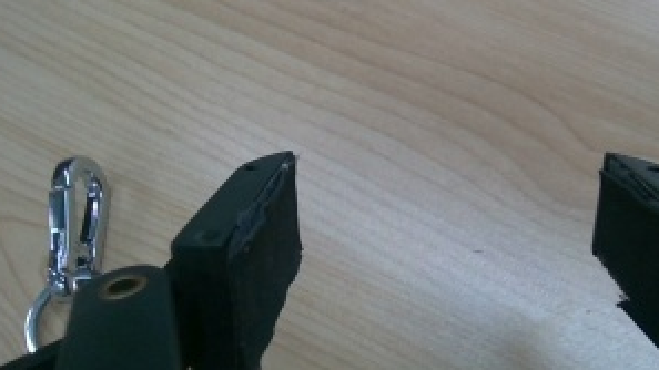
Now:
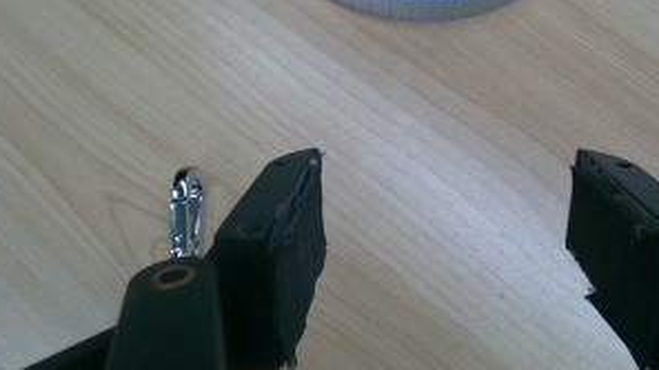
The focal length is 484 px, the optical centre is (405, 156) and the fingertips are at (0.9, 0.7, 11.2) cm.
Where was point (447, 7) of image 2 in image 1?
out of view
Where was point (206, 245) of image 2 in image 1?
[109, 250]
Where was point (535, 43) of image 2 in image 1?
out of view
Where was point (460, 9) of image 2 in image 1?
out of view
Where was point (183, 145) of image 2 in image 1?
[86, 148]
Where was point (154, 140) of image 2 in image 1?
[53, 149]
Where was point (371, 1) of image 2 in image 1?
out of view
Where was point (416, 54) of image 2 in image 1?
[343, 20]
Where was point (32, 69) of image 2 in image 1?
out of view
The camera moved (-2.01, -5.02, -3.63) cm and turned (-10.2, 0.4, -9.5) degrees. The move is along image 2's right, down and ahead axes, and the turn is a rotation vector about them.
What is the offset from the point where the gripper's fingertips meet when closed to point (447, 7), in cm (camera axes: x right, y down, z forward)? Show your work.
Same point in image 1: out of view, so can't triangulate
Depth ≈ 23.2 cm
Right of the camera = (x - centre x) × depth / focal length = (447 - 405) × 23.2 / 484 = 2.0 cm
Down from the camera = (y - centre y) × depth / focal length = (7 - 156) × 23.2 / 484 = -7.1 cm
Offset = (right, down, depth) - fingertips = (2.0, -7.1, 23.2) - (0.9, 0.7, 11.2) = (1.1, -7.8, 12.0) cm
If I closed now, would that point be between the fingertips? no
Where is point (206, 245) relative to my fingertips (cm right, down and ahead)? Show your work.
Same point in image 1: (109, 250)
Lens distortion: small
Without the rotation = (109, 250) rotated by (10.2, -0.4, 9.5) degrees = (103, 113)
Shift in y = 113 - 245 = -132 px
Pixels from centre = 113 - 156 = -43 px
Depth = (focal length × move down - pixels from centre × move ahead) / shift = (484 × (-5.02) - (-43) × (-3.63)) / (-132) = (-2429.68 - 156.09) / (-132) = -2585.77 / (-132) = 19.6 cm
Right of the camera = (x - centre x) × depth / focal length = (206 - 405) × 19.6 / 484 = -8.1 cm
Down from the camera = (y - centre y) × depth / focal length = (245 - 156) × 19.6 / 484 = 3.6 cm
Offset = (right, down, depth) - fingertips = (-8.1, 3.6, 19.6) - (0.9, 0.7, 11.2) = (-9.0, 2.9, 8.4) cm
If I closed now, would that point be between the fingertips? no
